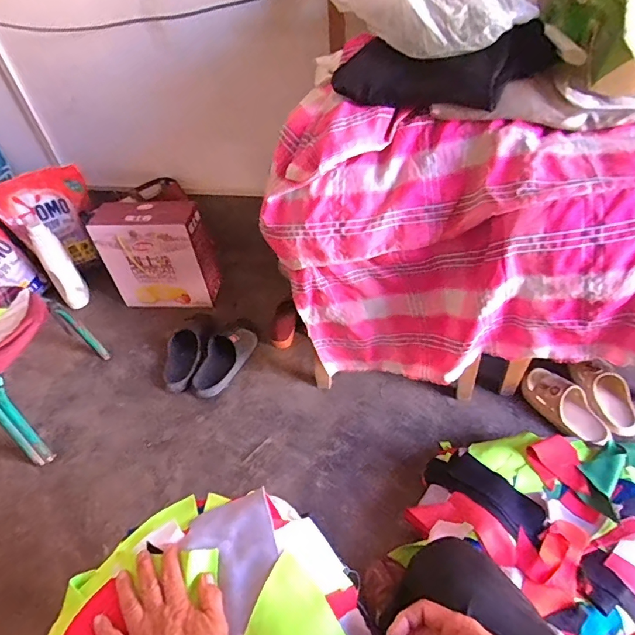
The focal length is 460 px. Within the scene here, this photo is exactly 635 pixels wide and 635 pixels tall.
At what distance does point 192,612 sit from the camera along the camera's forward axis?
0.443 m

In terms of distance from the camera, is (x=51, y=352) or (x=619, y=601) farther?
(x=51, y=352)

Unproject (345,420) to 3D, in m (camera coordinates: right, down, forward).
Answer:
(0.069, 0.252, 1.112)

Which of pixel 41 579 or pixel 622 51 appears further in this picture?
pixel 41 579

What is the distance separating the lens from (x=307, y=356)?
1.240 m

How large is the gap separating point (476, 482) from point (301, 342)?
0.584 meters

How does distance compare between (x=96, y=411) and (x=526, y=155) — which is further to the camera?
(x=96, y=411)

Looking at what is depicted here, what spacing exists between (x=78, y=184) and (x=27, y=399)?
0.652m

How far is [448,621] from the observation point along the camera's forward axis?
408mm

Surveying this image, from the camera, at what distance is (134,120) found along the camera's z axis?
4.656 ft

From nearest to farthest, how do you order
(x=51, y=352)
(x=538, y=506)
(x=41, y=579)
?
1. (x=538, y=506)
2. (x=41, y=579)
3. (x=51, y=352)

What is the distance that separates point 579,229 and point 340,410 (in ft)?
2.219

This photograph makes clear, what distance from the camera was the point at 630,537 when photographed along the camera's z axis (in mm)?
761

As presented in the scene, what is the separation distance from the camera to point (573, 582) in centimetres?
71.6

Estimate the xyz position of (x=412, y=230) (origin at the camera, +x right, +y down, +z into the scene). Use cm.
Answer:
(16.6, -15.3, 79.8)

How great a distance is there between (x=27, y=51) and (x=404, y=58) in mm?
1099

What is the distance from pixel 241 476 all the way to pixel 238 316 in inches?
20.81

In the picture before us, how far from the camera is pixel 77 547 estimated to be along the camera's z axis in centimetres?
94.9

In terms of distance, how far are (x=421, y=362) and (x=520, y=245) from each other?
0.333 metres

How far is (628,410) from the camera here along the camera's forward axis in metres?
1.026

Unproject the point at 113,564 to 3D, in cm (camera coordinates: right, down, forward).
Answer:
(-22.4, 27.1, 50.1)

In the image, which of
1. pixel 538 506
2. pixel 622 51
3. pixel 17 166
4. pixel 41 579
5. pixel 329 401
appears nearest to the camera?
pixel 622 51

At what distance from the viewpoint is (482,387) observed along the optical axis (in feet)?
3.687
